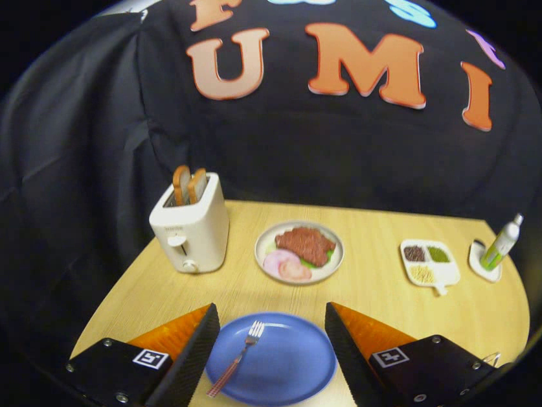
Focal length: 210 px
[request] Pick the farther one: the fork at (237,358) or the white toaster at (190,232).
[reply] the white toaster
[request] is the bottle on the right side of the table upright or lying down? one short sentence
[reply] The bottle is standing upright.
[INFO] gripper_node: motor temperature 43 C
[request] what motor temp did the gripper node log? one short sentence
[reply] The gripper node logged a motor temperature of 43 C.
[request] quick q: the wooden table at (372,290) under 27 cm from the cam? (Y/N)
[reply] N
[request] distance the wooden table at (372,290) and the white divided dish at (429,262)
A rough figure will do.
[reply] ~18 cm
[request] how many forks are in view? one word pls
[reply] One
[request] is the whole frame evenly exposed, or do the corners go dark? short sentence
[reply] The bottom corners go dark while the table is well lit.
